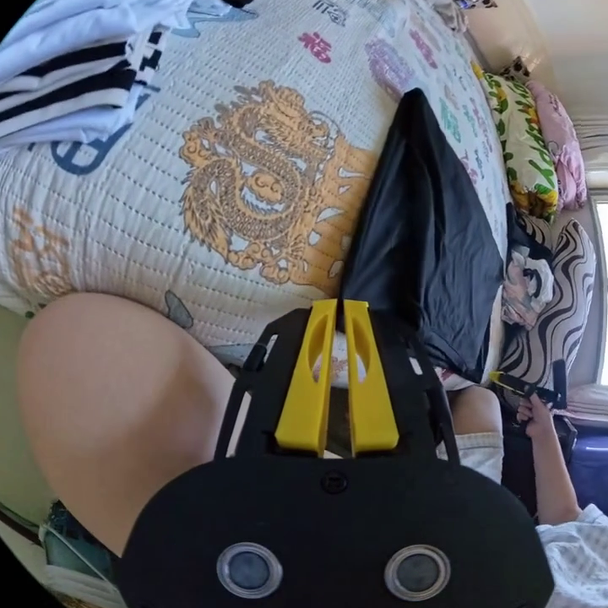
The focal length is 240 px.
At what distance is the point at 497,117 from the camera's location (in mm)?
864

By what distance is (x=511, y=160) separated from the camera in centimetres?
89.4

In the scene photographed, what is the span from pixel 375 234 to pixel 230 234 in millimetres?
177

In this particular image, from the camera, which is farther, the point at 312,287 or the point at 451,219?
the point at 451,219

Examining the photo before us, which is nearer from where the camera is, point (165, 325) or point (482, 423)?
point (165, 325)

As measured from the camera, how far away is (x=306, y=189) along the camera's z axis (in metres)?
0.227

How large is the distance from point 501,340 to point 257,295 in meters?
1.087

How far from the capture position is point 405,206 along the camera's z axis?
310 millimetres

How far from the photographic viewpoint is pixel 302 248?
0.232 meters

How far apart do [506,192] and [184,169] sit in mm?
1488

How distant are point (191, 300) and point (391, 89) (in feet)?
1.494

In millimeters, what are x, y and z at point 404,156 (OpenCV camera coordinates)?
(150, -230, 302)

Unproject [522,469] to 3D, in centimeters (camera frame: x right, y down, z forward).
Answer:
(88.7, 73.1, 57.0)

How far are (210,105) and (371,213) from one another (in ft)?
0.689

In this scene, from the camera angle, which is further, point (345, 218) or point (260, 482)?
point (345, 218)

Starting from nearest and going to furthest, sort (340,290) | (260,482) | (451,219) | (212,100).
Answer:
(260,482), (212,100), (340,290), (451,219)

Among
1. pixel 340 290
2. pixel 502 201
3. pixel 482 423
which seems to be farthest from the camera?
pixel 502 201

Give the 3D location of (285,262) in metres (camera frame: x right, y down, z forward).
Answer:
(-0.018, -0.039, 0.222)

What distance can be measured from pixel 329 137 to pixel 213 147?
0.143m

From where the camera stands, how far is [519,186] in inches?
35.66

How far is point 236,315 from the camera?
0.216 m

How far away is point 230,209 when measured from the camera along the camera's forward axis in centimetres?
18.5

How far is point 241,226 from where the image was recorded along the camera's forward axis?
7.58 inches
